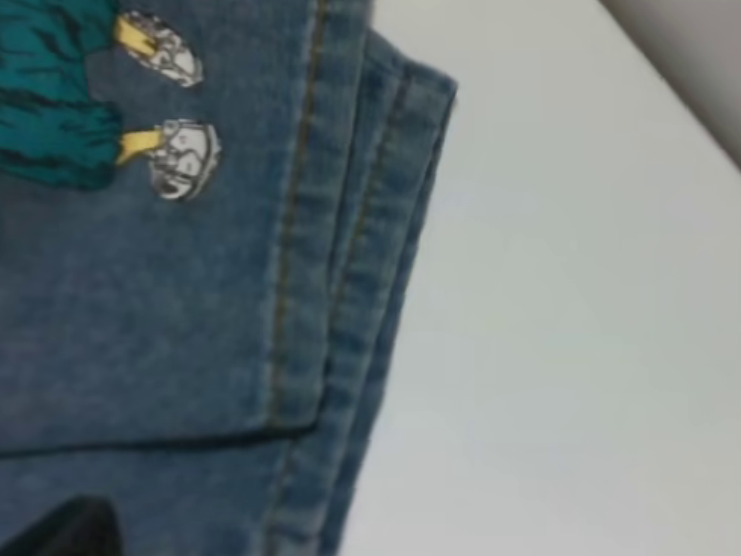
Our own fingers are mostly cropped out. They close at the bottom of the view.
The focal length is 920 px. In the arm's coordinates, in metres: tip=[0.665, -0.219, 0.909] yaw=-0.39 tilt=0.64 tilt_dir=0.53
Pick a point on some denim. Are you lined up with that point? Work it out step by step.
Denim: at (180, 363)
Where the gripper would land if it went straight down: (204, 477)
Offset right in the picture: about -0.009 m
Offset up in the picture: about 0.033 m
Picture right, in the arm's axes = (cos(yaw), sin(yaw)) = (cos(-0.39), sin(-0.39)) = (0.925, -0.380)
Picture up, in the arm's axes = (-sin(yaw), cos(yaw)) = (0.380, 0.925)
Move = offset right * picture right + offset up * picture up = -0.009 * (0.925, -0.380) + 0.033 * (0.380, 0.925) = (0.004, 0.034) m
New position = tip + move = (0.665, -0.219) + (0.004, 0.034) = (0.669, -0.185) m
Length of the move = sqrt(0.004^2 + 0.034^2) = 0.034 m
Lined up (within 0.02 m)? 0.034 >= 0.02, so no
